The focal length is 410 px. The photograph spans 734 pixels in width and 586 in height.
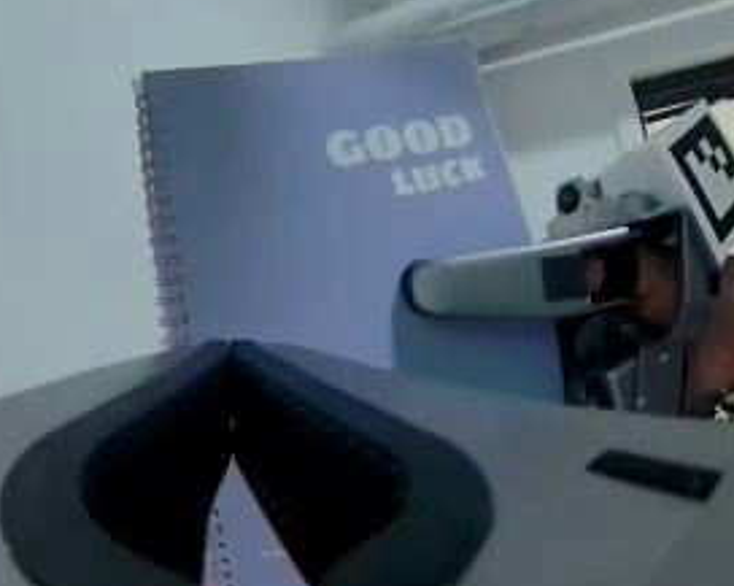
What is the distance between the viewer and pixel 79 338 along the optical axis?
24.30 inches

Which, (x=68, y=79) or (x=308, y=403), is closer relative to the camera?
(x=308, y=403)

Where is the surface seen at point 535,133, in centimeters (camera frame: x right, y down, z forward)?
(68.0, -56.2, 154.9)

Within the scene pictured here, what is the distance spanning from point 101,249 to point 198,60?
1.718 ft

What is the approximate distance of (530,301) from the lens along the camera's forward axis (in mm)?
168

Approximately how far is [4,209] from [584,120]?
1.81 metres

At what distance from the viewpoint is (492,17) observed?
1.22 metres

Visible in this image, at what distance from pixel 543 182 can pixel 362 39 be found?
0.87 meters

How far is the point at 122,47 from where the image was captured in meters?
0.60

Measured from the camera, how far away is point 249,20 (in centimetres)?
95.8

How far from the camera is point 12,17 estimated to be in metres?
0.39

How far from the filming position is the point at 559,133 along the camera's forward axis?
1.52m

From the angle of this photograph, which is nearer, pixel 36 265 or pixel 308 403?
pixel 308 403

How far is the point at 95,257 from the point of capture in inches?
24.64

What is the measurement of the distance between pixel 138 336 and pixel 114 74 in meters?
0.53

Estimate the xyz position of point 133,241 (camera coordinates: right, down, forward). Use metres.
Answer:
(-0.438, -0.077, 0.699)

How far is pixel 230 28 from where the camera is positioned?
2.909ft

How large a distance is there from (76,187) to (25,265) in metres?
0.17

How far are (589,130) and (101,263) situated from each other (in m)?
1.67

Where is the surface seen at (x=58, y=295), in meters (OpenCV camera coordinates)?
(-0.498, 0.040, 0.567)
